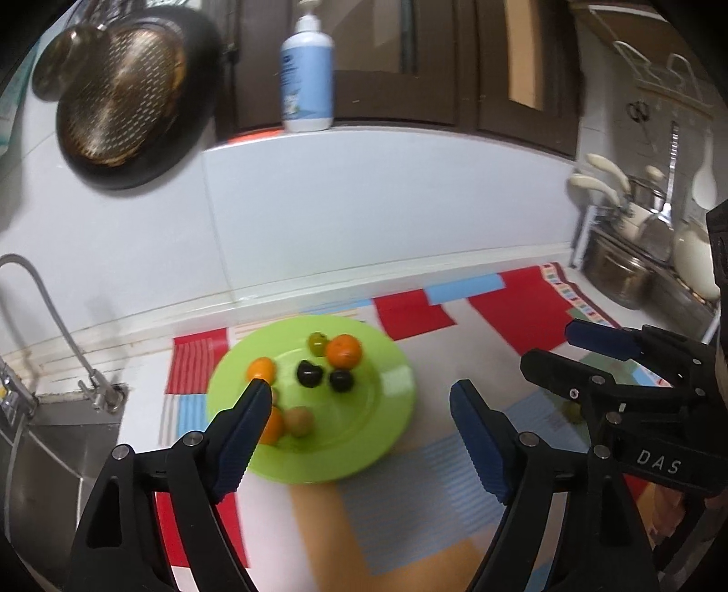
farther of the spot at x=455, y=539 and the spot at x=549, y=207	The spot at x=549, y=207
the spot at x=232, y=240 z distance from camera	0.303 metres
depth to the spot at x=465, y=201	0.373 metres
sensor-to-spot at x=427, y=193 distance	0.348 metres
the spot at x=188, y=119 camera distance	0.186 metres
